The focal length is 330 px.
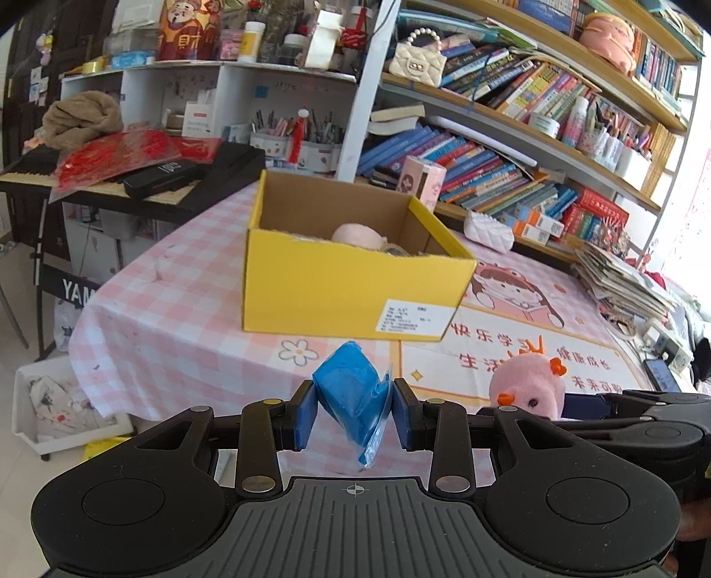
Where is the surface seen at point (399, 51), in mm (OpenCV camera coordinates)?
(95, -582, 589)

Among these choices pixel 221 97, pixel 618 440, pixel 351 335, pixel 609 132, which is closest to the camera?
pixel 618 440

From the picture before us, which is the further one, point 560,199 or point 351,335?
point 560,199

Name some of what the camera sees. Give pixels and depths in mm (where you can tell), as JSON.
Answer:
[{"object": "tape roll", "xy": [393, 249]}, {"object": "clear bag", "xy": [351, 391]}, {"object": "open yellow cardboard box", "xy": [338, 285], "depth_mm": 315}, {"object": "keyboard", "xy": [172, 196], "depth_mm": 548}]

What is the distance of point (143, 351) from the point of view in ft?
1.06

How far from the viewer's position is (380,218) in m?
0.50

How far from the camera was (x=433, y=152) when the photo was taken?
0.78 m

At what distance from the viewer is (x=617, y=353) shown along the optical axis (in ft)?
1.68

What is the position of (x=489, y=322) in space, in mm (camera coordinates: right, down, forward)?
(201, 23, 476)

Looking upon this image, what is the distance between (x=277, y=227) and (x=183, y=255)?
0.486 ft

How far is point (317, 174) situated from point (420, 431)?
3.033 feet

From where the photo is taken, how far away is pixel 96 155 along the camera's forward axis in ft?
1.93

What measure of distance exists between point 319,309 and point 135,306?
0.21 meters

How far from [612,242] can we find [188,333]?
108.1 centimetres

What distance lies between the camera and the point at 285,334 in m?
0.34

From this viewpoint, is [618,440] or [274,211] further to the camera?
[274,211]

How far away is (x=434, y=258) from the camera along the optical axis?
32.3cm

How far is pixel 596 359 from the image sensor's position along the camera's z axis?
0.47 meters
